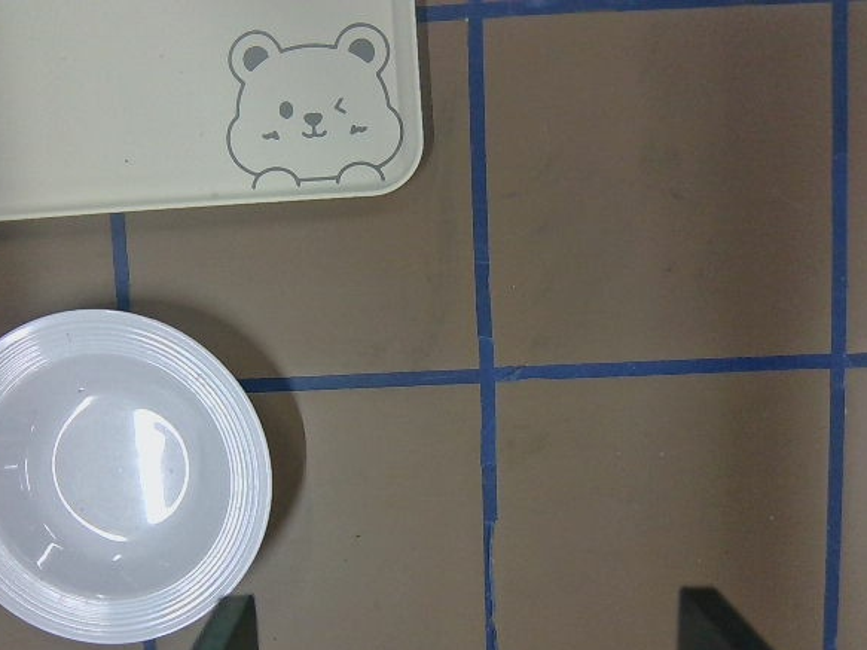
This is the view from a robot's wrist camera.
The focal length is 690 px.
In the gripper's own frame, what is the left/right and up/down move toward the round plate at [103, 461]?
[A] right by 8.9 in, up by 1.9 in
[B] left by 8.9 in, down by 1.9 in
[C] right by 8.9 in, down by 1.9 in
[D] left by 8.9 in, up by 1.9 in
[B]
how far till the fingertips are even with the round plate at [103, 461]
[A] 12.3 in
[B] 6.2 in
[A]
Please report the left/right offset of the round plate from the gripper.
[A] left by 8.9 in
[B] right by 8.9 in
[A]
